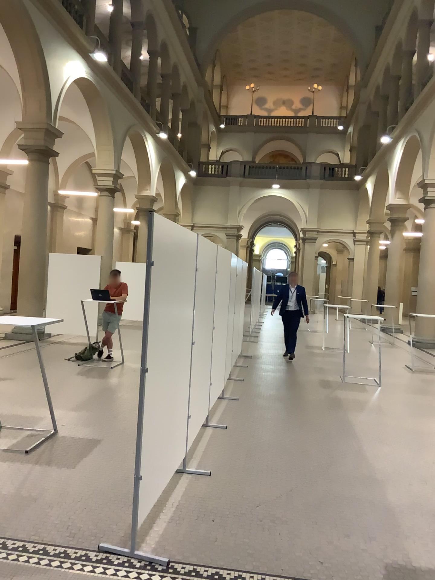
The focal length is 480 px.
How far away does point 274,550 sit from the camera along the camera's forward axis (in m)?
2.82

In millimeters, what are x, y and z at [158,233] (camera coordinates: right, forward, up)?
(-345, 2859, 299)

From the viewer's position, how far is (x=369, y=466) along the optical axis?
13.6ft

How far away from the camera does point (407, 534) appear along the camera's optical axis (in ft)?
10.1

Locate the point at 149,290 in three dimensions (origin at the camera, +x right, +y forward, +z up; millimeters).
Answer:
(-400, 2863, -38)

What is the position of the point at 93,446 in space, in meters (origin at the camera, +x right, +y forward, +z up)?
(-1.10, 4.29, -1.45)

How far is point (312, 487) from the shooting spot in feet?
12.1

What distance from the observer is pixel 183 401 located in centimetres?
380

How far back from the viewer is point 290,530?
3.06 meters

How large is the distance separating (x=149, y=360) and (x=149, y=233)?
0.78 m

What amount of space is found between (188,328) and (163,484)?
1169 mm

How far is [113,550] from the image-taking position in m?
2.67

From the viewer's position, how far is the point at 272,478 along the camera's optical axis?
3812 millimetres

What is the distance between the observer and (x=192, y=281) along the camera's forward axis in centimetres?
388

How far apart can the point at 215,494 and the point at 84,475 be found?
40.4 inches
